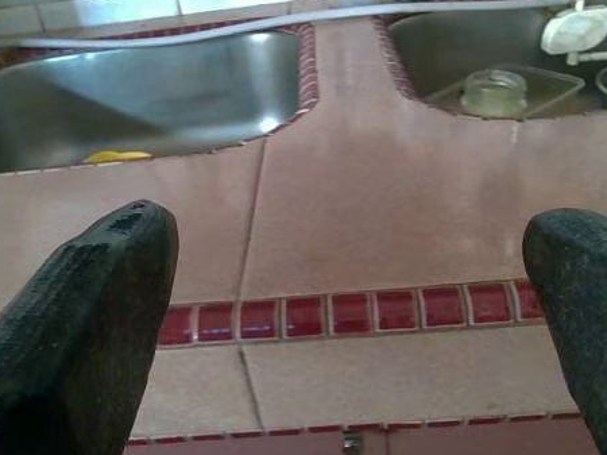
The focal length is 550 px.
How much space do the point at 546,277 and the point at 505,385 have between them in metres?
0.17

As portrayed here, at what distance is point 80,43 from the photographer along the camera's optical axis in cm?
64.4

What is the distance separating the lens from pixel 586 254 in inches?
3.21

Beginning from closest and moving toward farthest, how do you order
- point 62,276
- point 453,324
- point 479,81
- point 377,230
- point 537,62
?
point 62,276, point 453,324, point 377,230, point 479,81, point 537,62

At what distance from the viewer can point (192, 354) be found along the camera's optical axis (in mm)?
237

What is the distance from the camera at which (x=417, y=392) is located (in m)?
0.25

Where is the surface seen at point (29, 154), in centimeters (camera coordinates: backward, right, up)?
(-67.9, -34.8, 9.3)

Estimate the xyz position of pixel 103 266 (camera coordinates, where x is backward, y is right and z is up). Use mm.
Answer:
(-73, -27, -5)

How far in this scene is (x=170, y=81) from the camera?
2.178 ft

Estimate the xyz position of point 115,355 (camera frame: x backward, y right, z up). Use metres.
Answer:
(-0.073, -0.025, -0.017)

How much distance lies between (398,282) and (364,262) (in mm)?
21

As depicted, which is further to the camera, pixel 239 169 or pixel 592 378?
pixel 239 169

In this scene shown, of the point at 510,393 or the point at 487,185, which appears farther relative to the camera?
the point at 487,185

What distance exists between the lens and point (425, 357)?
235mm

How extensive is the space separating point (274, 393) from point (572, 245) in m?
0.19

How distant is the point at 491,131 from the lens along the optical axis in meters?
0.34

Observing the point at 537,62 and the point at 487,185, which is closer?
the point at 487,185

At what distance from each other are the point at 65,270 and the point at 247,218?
0.23 meters

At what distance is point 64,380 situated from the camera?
2.37 inches

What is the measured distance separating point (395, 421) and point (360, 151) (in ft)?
0.53

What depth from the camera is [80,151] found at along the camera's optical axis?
70.7 cm

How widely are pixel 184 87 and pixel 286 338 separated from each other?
510mm

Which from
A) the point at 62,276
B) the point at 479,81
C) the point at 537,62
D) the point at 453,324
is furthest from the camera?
the point at 537,62
